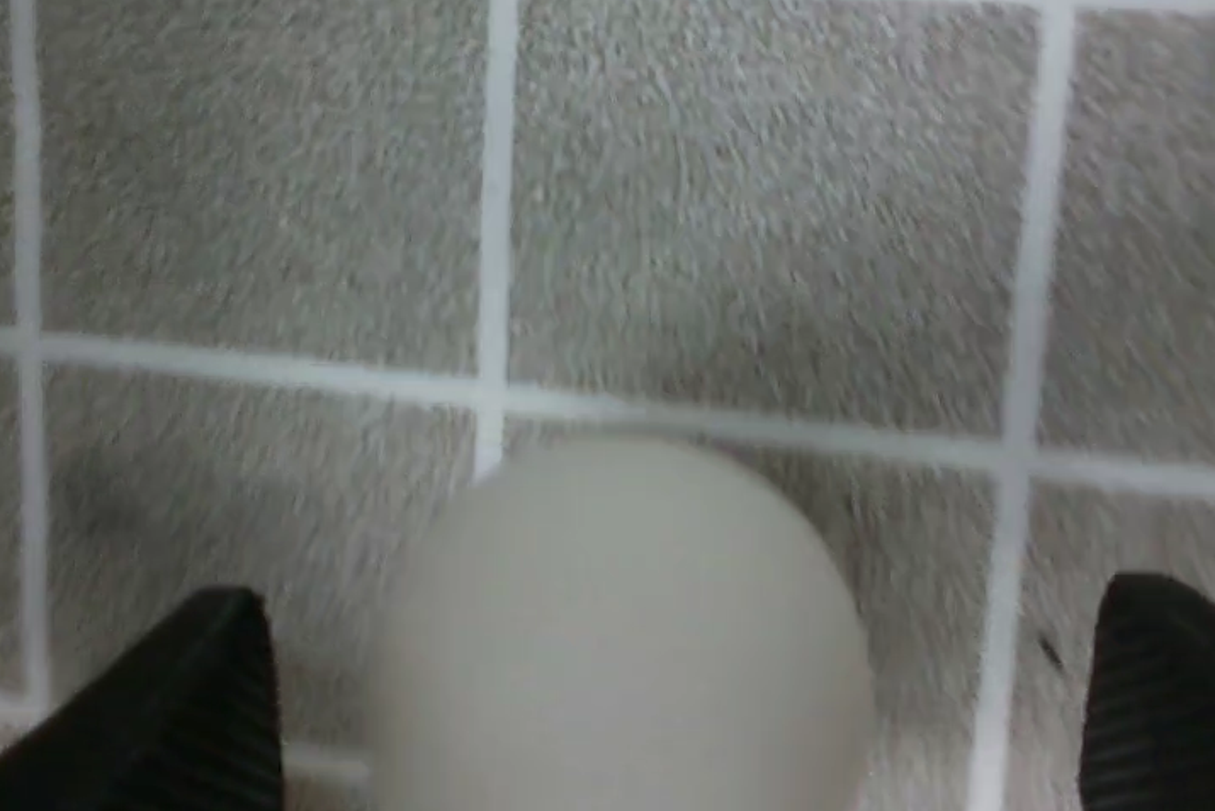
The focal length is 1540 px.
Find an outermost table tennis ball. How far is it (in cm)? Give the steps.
Pixel: (617, 662)
Edge pixels: (376, 659), (867, 659)
Size in the image = 867 - 376 = 491 px
True size: about 3.7 cm
Depth = focal length * true size / size in the image = 1540 * 3.7 / 491 = 11.6 cm
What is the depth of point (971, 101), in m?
0.131
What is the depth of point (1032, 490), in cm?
13.6
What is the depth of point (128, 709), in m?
0.095
